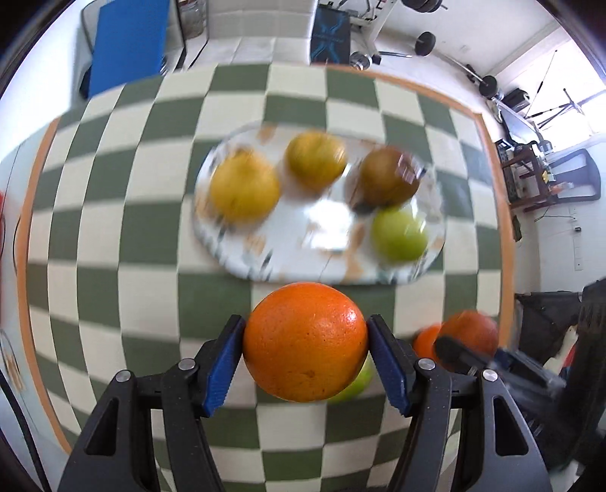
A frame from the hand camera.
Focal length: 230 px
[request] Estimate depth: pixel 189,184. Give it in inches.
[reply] 8.7 inches.
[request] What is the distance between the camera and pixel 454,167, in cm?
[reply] 28.8 centimetres.
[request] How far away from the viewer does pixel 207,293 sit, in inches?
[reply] 8.6 inches.
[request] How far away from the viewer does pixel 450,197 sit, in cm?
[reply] 28.0 centimetres.
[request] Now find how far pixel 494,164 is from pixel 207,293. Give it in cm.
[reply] 52.4 centimetres.
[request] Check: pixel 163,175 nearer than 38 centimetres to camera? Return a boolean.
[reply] True
